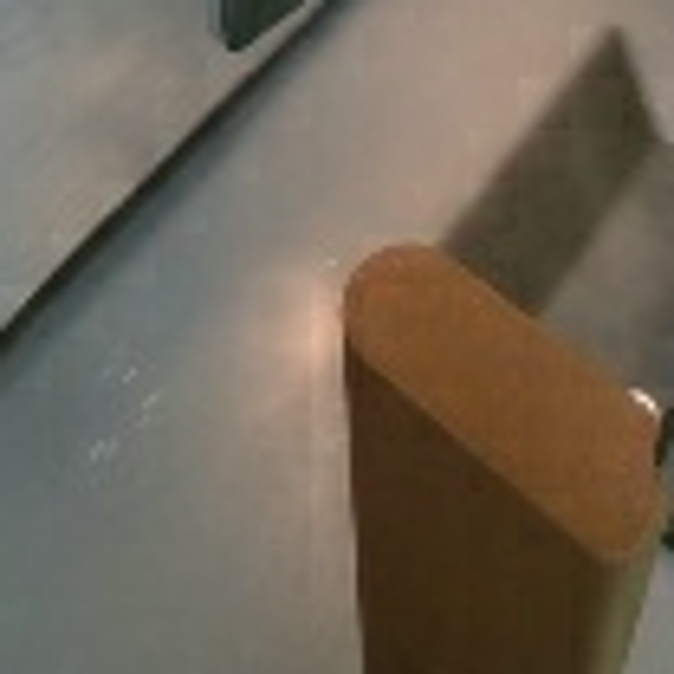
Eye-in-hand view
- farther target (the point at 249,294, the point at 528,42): The point at 528,42.
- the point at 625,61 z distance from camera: 0.392 m.
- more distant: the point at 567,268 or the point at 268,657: The point at 567,268.
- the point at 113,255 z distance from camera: 0.397 m.
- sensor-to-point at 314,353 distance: 0.370 m.
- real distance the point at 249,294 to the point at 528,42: 0.156 m.
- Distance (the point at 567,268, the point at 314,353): 0.096 m.
